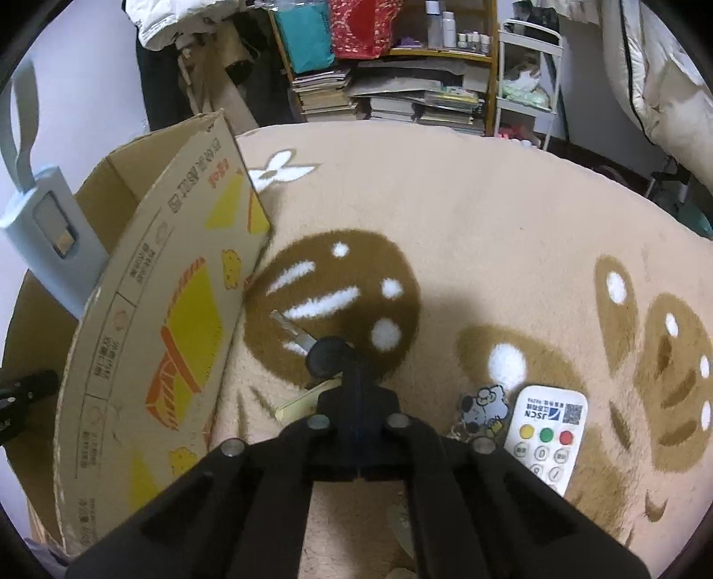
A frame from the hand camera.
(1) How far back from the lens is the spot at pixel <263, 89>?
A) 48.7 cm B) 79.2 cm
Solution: B
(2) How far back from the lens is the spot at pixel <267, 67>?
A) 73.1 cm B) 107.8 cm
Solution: A
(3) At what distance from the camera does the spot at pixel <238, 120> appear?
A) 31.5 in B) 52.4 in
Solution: A
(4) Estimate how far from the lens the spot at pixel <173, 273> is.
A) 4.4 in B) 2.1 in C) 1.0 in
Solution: A
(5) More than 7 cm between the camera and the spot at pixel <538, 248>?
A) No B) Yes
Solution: B
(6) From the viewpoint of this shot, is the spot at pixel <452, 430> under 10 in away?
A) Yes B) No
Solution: A
